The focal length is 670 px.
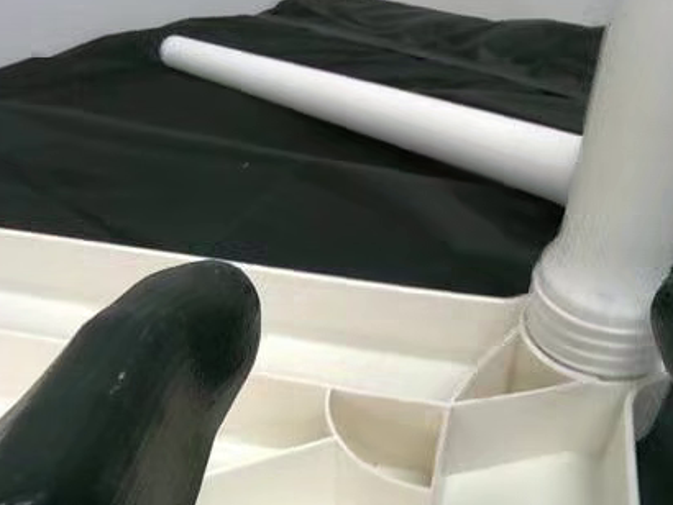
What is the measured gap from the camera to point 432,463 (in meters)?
0.204

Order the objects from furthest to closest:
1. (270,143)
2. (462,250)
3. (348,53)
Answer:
(348,53) > (270,143) > (462,250)

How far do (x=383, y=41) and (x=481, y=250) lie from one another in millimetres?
297

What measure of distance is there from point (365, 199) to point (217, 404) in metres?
0.256

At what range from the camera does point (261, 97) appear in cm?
43.0

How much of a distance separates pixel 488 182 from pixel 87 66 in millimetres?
300

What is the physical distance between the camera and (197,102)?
0.433 metres

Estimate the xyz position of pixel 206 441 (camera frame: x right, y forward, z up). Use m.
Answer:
(-0.016, 0.086, -0.024)

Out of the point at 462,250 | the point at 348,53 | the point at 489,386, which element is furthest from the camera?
the point at 348,53

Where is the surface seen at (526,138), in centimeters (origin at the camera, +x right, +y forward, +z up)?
(9.5, 32.5, 5.7)

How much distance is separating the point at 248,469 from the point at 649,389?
0.126 meters

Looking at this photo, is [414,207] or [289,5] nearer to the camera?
[414,207]

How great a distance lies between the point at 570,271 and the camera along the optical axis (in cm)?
21.0

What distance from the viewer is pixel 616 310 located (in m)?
0.202

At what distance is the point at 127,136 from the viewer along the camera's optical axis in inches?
15.44

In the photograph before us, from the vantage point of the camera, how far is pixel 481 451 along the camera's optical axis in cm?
19.9

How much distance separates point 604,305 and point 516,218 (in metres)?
0.123

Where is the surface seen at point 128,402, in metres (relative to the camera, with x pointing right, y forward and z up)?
(-0.020, 0.066, -0.014)

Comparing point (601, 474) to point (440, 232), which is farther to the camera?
point (440, 232)

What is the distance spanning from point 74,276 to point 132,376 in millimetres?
207

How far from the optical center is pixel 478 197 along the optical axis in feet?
1.108

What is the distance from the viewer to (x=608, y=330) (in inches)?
7.98

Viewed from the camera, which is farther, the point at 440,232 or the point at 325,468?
the point at 440,232
